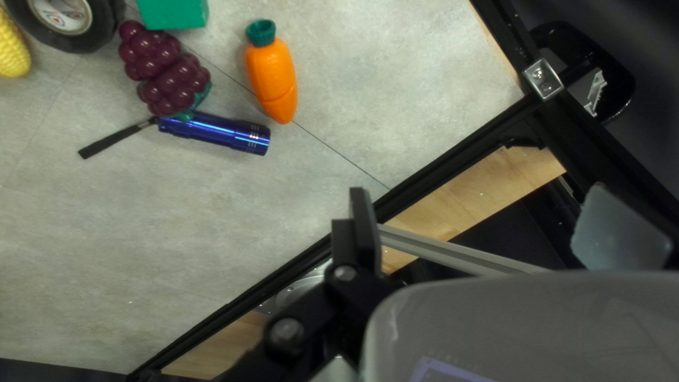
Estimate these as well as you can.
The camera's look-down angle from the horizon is 43 deg.
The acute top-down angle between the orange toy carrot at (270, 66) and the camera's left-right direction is 82 deg.
